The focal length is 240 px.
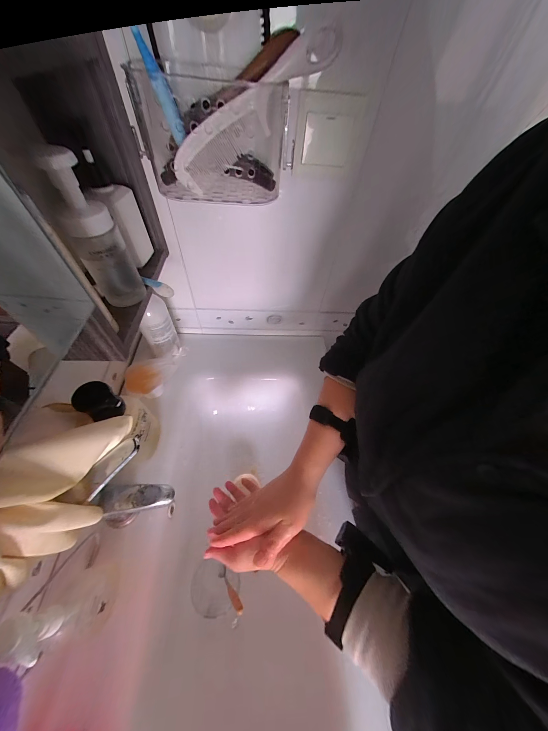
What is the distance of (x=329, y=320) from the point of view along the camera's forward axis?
2.093ft

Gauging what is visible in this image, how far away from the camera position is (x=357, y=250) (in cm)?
47.7

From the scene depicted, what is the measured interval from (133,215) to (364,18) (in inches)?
13.24

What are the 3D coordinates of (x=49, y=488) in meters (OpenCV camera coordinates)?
(-0.227, 0.124, 0.242)

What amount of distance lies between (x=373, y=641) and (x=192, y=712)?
322 millimetres

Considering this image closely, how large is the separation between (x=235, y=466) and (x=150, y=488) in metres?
0.323

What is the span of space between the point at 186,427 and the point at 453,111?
737mm

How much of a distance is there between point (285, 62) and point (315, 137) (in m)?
0.122

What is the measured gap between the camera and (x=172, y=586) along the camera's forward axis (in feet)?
1.525

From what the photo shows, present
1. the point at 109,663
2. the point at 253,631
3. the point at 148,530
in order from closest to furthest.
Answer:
the point at 109,663, the point at 253,631, the point at 148,530

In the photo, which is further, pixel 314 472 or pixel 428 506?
pixel 314 472

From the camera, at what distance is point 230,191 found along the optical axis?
305mm

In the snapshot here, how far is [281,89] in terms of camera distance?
0.238 m

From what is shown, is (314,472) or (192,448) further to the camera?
(192,448)

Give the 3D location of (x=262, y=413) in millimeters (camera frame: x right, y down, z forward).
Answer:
(-30, 130, 646)

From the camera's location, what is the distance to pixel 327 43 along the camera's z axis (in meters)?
0.216

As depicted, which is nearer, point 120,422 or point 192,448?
point 120,422

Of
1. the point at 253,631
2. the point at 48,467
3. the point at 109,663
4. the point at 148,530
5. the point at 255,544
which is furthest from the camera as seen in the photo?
the point at 148,530

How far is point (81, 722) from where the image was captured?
31.1 centimetres

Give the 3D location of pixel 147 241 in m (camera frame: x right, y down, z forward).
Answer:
(-0.210, -0.205, 0.397)

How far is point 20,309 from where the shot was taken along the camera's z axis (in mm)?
601

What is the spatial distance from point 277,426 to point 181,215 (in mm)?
509

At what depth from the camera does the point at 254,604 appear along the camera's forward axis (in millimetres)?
463
